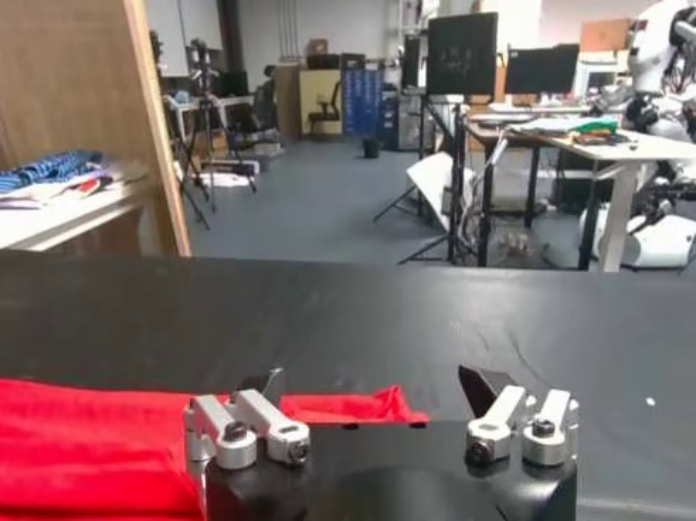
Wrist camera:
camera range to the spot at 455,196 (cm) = 226
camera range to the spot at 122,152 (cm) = 149
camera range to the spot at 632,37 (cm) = 233
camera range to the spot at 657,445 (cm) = 31
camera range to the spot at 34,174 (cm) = 99
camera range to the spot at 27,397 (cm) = 34
